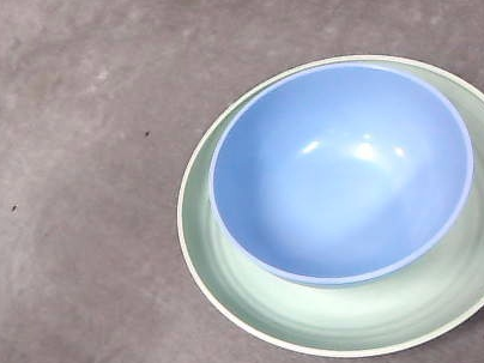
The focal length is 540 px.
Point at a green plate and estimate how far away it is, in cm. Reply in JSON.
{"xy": [392, 313], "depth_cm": 30.9}
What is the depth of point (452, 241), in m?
0.315
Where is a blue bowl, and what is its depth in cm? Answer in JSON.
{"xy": [342, 174], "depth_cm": 35.6}
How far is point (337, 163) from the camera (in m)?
0.360
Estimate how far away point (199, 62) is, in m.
0.434
